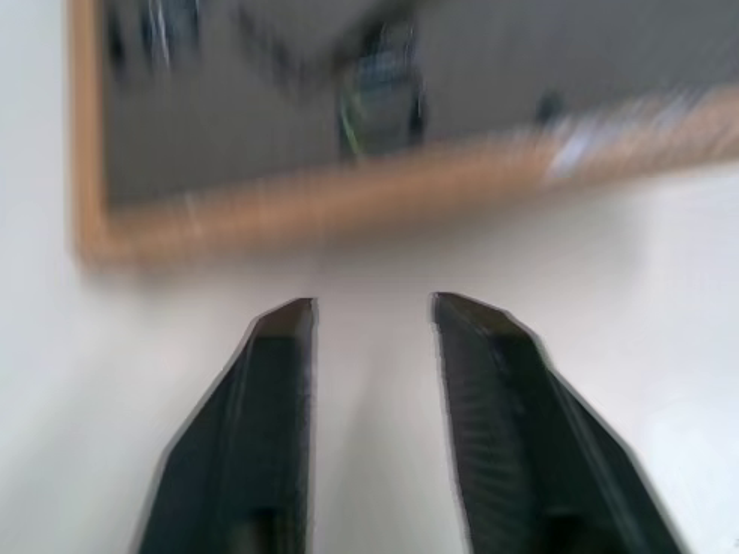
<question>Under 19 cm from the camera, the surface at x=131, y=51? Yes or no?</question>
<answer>Yes</answer>
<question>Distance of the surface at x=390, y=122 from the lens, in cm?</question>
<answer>12.2 cm</answer>
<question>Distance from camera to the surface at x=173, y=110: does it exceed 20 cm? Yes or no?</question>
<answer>No</answer>
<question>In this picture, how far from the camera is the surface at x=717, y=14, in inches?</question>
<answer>4.4 in</answer>
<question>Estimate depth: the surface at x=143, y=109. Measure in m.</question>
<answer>0.132 m</answer>
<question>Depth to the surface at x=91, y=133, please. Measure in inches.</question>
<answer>5.2 in</answer>
